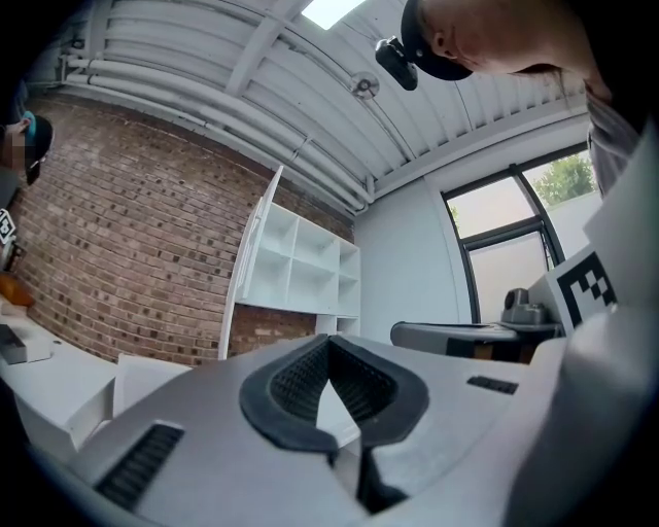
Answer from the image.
Which one is farther, camera-wise: the point at (307, 229) or the point at (195, 280)? -> the point at (307, 229)
How far away does the point at (254, 190) sit from the point where this was shot? Round it. -> approx. 1.2 m
the depth at the point at (402, 185)? Round it. -> approx. 1.8 m
Give the depth of the point at (415, 189) relative to the camera. Round it. -> approx. 1.6 m
